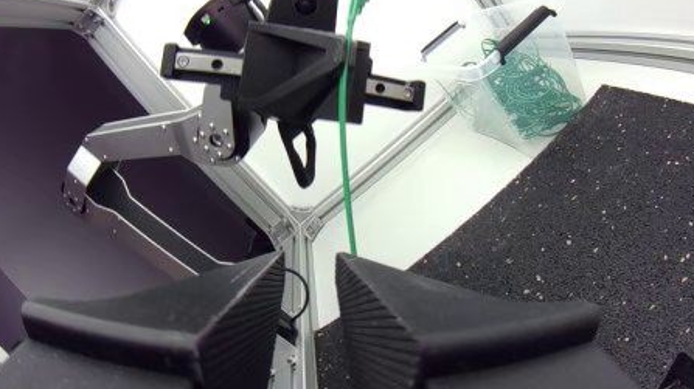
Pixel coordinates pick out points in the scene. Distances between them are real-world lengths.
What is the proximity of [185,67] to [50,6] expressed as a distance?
24.30 inches

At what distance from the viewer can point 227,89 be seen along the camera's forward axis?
187mm

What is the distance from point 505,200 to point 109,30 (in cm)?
85.2

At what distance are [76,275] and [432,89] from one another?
1.460 metres

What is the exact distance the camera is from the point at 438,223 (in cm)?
53.2

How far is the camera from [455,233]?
468 millimetres

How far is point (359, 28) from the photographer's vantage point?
723 mm

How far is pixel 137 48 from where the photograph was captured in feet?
2.123

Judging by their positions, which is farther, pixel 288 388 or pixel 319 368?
pixel 319 368

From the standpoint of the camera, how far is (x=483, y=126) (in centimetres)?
57.9

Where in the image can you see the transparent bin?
(525, 68)

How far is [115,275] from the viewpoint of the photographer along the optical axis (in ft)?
4.260

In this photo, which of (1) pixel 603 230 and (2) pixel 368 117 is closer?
(1) pixel 603 230

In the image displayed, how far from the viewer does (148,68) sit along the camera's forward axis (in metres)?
0.655

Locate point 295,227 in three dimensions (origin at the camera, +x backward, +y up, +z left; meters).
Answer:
(-0.799, -0.075, 0.116)

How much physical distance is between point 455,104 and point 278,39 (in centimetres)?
52.2

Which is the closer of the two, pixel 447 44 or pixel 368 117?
pixel 447 44

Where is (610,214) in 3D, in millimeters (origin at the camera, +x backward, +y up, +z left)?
(-294, -27, -277)

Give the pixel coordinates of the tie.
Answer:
(343, 99)
